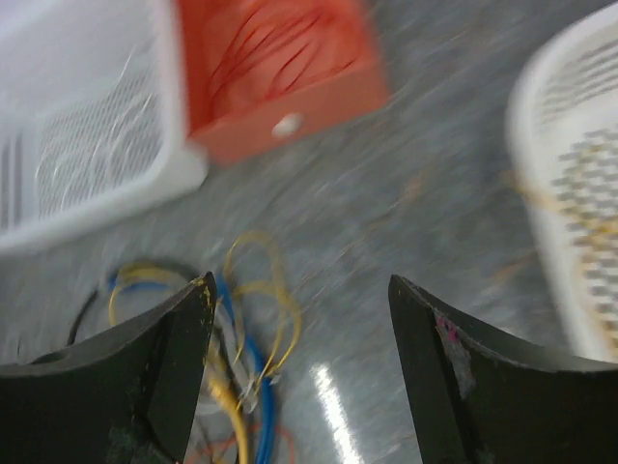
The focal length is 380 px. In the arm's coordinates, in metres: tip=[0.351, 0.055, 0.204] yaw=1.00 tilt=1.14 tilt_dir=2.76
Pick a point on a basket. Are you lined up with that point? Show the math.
Basket: pixel (563, 106)
Spot straight below the gripper: (389, 306)
Error right in the picture: about 0.137 m
Error up in the picture: about 0.132 m
Picture right, in the arm's axes = (cos(yaw), sin(yaw)) = (cos(1.00), sin(1.00)) = (0.540, 0.841)
Picture up, in the arm's axes = (-sin(yaw), cos(yaw)) = (-0.841, 0.540)
Move = error right * picture right + error up * picture up = 0.137 * (0.540, 0.841) + 0.132 * (-0.841, 0.540) = (-0.037, 0.186) m
Goal = tip + move = (0.351, 0.055) + (-0.037, 0.186) = (0.314, 0.241) m
Distance to move = sqrt((-0.037)^2 + 0.186^2) = 0.190 m
Lined up (within 0.02 m)? 0.190 >= 0.02, so no
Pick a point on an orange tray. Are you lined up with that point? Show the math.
Orange tray: pixel (280, 72)
Spot straight below the gripper: (389, 306)
Error right in the picture: about -0.098 m
Error up in the picture: about 0.245 m
Picture right, in the arm's axes = (cos(yaw), sin(yaw)) = (cos(1.00), sin(1.00)) = (0.540, 0.841)
Picture up, in the arm's axes = (-sin(yaw), cos(yaw)) = (-0.841, 0.540)
Move = error right * picture right + error up * picture up = -0.098 * (0.540, 0.841) + 0.245 * (-0.841, 0.540) = (-0.259, 0.050) m
Goal = tip + move = (0.351, 0.055) + (-0.259, 0.050) = (0.092, 0.105) m
Distance to move = sqrt((-0.259)^2 + 0.050^2) = 0.264 m
Lined up (within 0.02 m)? 0.264 >= 0.02, so no
